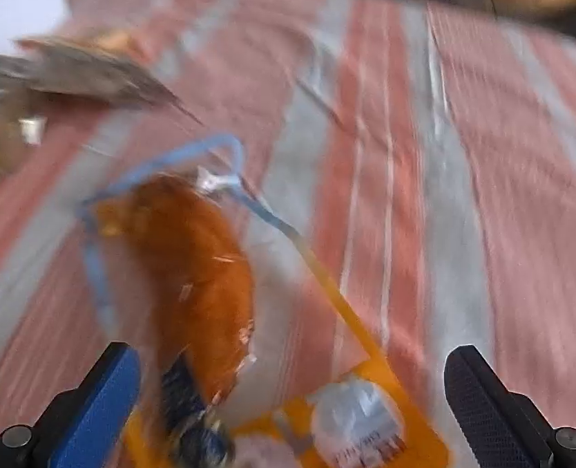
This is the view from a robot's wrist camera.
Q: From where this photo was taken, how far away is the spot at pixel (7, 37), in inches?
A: 12.5 inches.
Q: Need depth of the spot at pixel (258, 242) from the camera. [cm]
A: 18.7 centimetres.
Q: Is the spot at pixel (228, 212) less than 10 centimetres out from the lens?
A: No.
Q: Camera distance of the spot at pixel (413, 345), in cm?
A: 15.4 centimetres.
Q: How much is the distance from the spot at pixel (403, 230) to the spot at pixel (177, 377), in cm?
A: 11.8 centimetres.
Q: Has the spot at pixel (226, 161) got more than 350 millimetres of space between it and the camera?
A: No.
